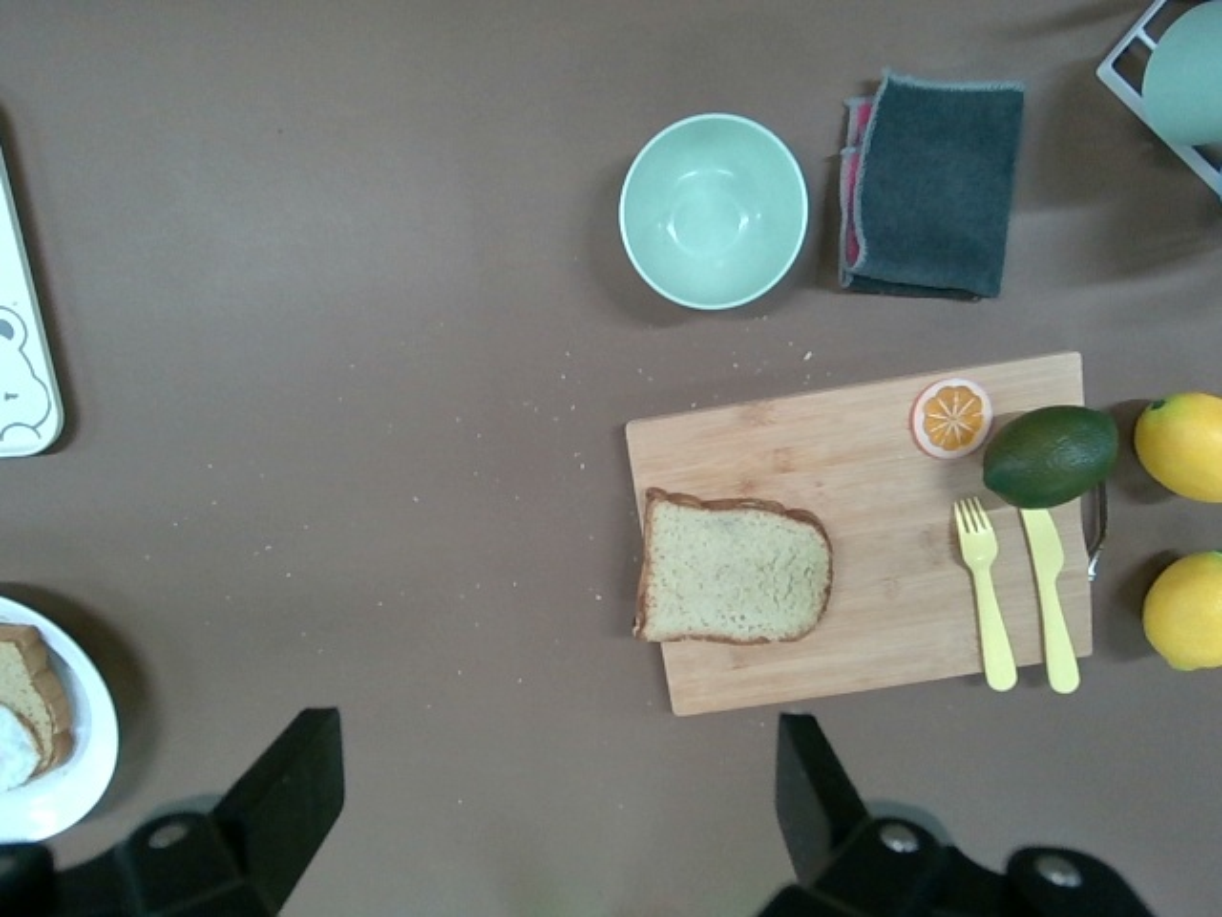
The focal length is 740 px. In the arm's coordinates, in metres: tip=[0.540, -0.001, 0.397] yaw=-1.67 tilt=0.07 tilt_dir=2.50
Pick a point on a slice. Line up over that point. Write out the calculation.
Slice: pixel (736, 572)
Going straight down, the gripper lands at: (615, 447)
Gap right in the image ≈ 0.088 m
Gap up in the image ≈ -0.090 m
Image right, in the arm's axes = (cos(yaw), sin(yaw)) = (cos(-1.67), sin(-1.67)) = (-0.099, -0.995)
Image up, in the arm's axes = (-sin(yaw), cos(yaw)) = (0.995, -0.099)
Move = gap right × image right + gap up × image up = 0.088 × (-0.099, -0.995) + (-0.090) × (0.995, -0.099) = (-0.098, -0.079) m
Target = tip + move = (0.540, -0.001) + (-0.098, -0.079) = (0.442, -0.080) m
Length of the move = √((-0.098)² + (-0.079)²) = 0.126 m
Lined up before moving (within 0.02 m)? 0.126 ≥ 0.02, so no
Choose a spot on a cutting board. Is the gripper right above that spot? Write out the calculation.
Cutting board: pixel (833, 453)
Going straight down, the gripper lands at: (615, 447)
Gap right in the image ≈ 0.159 m
Gap up in the image ≈ -0.004 m
Image right, in the arm's axes = (cos(yaw), sin(yaw)) = (cos(-1.67), sin(-1.67)) = (-0.099, -0.995)
Image up, in the arm's axes = (-sin(yaw), cos(yaw)) = (0.995, -0.099)
Move = gap right × image right + gap up × image up = 0.159 × (-0.099, -0.995) + (-0.004) × (0.995, -0.099) = (-0.020, -0.158) m
Target = tip + move = (0.540, -0.001) + (-0.020, -0.158) = (0.520, -0.159) m
Length of the move = √((-0.020)² + (-0.158)²) = 0.159 m
Lined up (within 0.02 m)? 0.159 ≥ 0.02, so no
